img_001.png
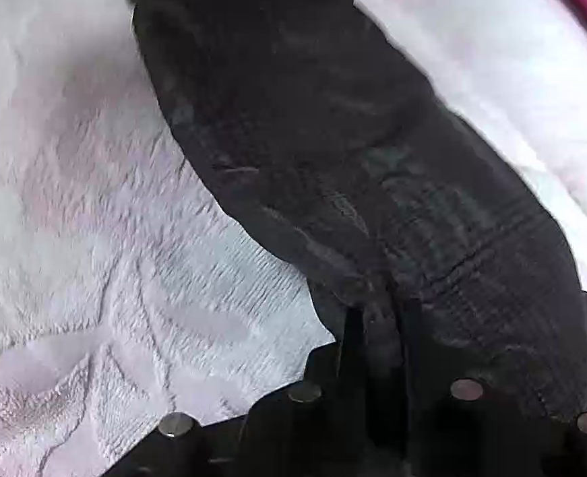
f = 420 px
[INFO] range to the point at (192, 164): 134 millimetres.
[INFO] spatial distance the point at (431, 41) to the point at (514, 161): 116 millimetres.
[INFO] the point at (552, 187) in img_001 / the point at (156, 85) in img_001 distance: 242 millimetres.
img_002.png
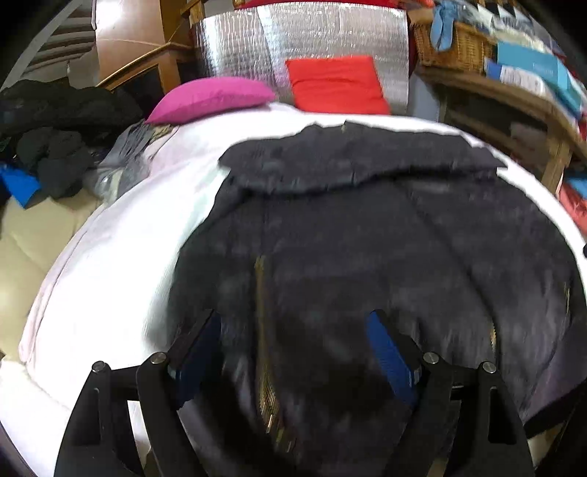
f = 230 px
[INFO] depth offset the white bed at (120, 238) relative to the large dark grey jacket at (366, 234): 100 millimetres.
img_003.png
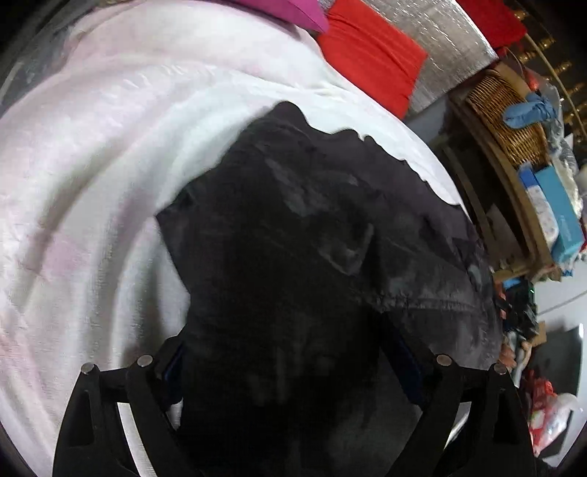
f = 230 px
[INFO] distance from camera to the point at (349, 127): 296 millimetres.
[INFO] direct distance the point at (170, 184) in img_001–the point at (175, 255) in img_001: 24 millimetres.
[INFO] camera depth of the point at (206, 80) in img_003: 181 millimetres.
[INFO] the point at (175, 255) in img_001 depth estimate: 122 millimetres.
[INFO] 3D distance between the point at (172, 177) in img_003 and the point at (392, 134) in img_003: 431 millimetres.
